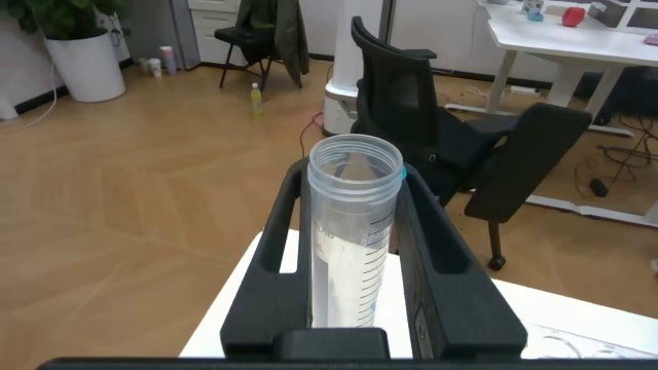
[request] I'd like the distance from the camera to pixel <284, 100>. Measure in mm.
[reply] 2387 millimeters
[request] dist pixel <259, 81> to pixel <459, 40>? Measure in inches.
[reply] 67.2 inches
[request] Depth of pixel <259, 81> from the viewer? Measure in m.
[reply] 2.660 meters
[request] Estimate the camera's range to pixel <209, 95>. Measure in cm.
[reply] 242.6 centimeters
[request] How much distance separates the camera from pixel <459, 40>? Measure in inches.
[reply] 109.7 inches
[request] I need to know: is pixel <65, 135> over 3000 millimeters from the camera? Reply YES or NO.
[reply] NO
